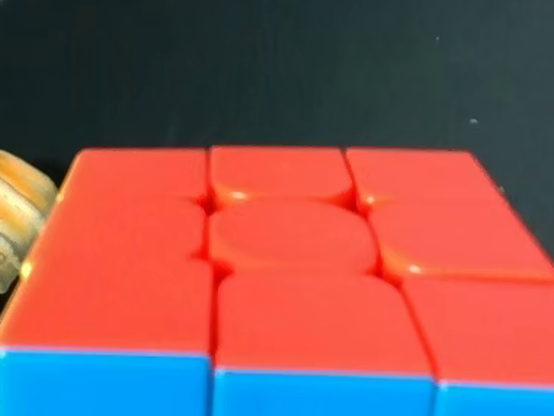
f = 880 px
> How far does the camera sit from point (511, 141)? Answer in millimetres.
348 millimetres
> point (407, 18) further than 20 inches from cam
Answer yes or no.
no
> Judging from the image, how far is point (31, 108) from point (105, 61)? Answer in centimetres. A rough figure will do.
5 centimetres
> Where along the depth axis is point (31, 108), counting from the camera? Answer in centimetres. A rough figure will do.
49 centimetres
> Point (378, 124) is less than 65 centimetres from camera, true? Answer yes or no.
yes
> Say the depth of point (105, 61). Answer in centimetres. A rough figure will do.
48 centimetres
